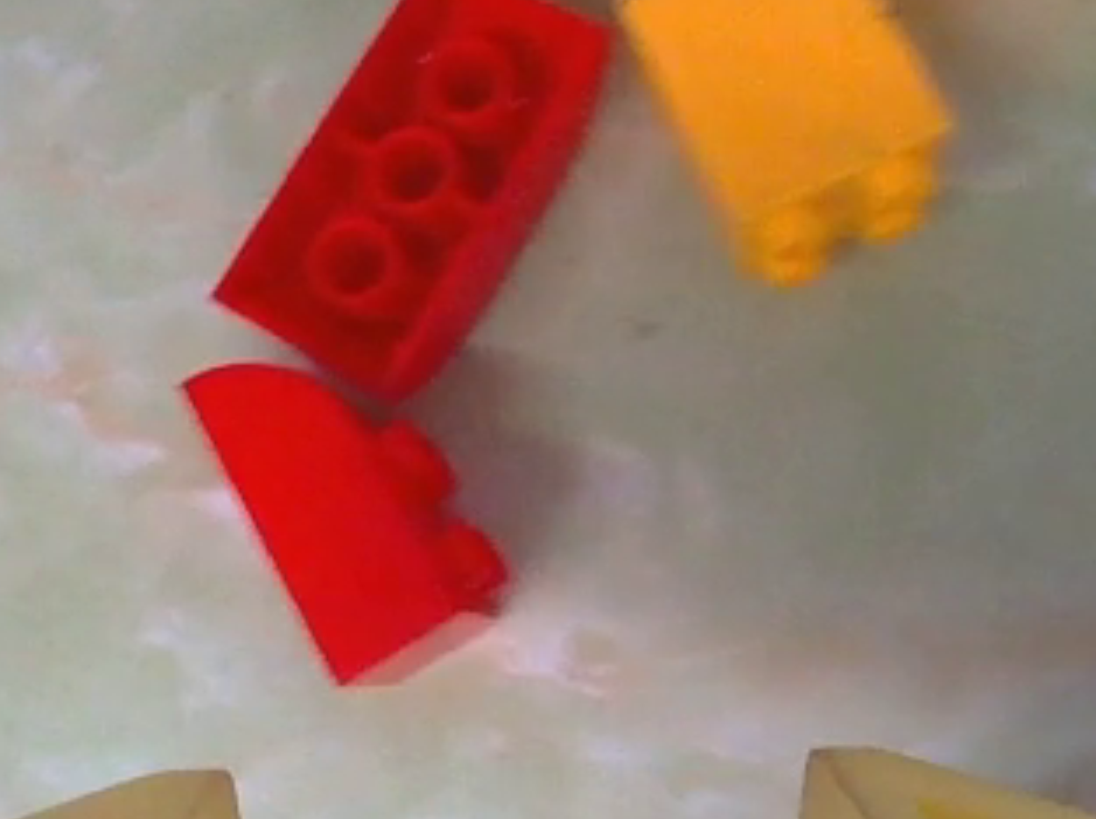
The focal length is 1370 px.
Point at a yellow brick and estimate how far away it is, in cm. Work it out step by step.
Position in the image: (807, 110)
Opposite edges: (687, 153), (909, 42)
Span in the image = √((909 - 687)² + (153 - 42)²) = 248 px
Actual span ≈ 3.4 cm
Distance = focal length × actual span / span in the image = 1370 × 3.4 / 248 = 18.8 cm
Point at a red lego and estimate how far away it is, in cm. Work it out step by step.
Position in the image: (407, 201)
Opposite edges: (326, 112), (525, 236)
Span in the image = √((525 - 326)² + (236 - 112)²) = 234 px
Actual span ≈ 3.6 cm
Distance = focal length × actual span / span in the image = 1370 × 3.6 / 234 = 21.1 cm
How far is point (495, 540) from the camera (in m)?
0.208
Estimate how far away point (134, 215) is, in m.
0.234
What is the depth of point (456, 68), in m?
0.209
